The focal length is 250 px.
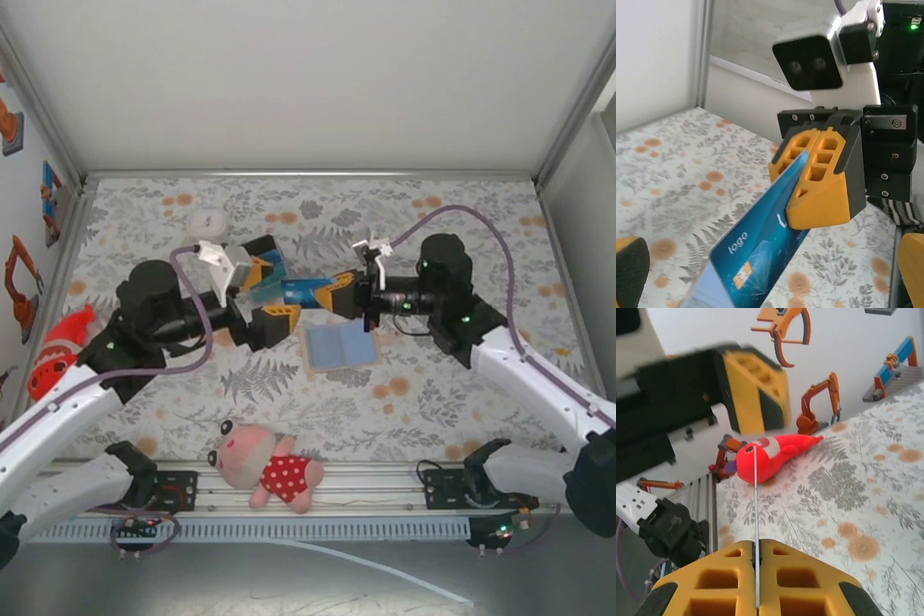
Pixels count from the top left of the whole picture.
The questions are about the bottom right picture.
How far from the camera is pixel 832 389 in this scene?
2.435 ft

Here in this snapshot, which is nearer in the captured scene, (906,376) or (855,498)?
(855,498)

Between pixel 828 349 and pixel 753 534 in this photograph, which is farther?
pixel 828 349

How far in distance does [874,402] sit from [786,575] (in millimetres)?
817

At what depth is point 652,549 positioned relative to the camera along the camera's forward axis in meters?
0.434

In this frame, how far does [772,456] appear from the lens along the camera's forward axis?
0.590 m

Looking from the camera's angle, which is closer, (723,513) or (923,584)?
(923,584)

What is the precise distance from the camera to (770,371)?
157mm

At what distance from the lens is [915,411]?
1.990ft

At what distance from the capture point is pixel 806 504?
519 mm

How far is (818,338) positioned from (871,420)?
254 millimetres

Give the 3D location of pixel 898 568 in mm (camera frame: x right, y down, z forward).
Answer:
(176, 147, 355)

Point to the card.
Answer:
(755, 494)

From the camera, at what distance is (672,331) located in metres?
0.579

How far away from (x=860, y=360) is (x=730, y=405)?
2.124 feet

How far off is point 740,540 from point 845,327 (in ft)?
1.936

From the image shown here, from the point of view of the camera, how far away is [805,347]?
2.194 ft

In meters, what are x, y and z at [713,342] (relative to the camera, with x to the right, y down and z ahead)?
(-0.139, -0.293, 0.613)
